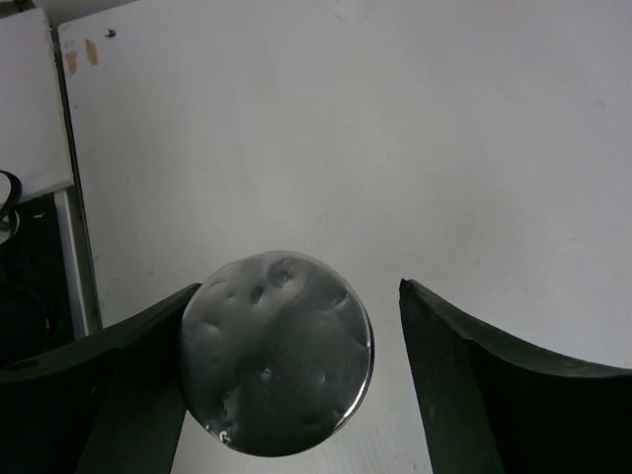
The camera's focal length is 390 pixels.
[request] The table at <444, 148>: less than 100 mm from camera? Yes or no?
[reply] No.
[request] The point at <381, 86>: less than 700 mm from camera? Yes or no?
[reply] Yes.
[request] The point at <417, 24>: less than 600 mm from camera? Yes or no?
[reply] Yes.
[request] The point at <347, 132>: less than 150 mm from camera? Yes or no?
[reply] No.
